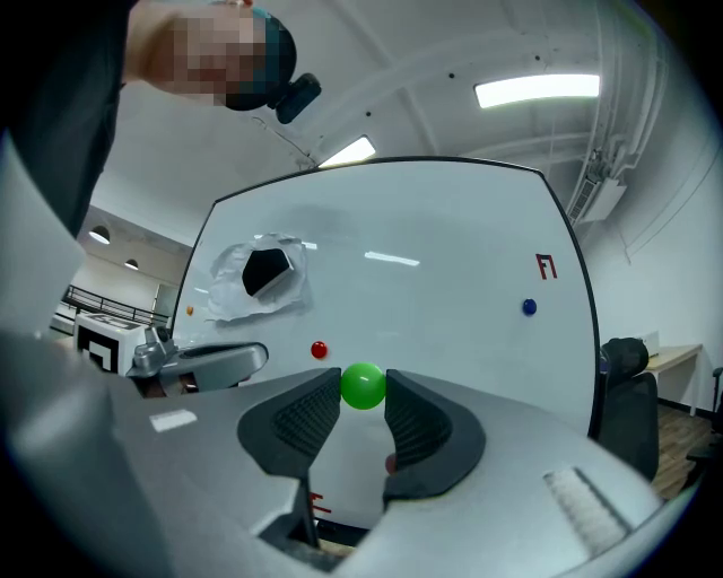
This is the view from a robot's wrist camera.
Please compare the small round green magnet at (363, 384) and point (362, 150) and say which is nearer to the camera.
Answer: The small round green magnet at (363, 384) is closest.
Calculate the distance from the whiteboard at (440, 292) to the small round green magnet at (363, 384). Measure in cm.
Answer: ~23.1 centimeters
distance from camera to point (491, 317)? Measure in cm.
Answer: Estimated at 25.1 centimeters.
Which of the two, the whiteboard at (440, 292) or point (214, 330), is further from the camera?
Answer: The more distant is point (214, 330).
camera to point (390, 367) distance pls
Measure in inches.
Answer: The camera is 10.2 inches from point (390, 367).
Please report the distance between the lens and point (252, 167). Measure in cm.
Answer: It's about 210.7 centimeters away.
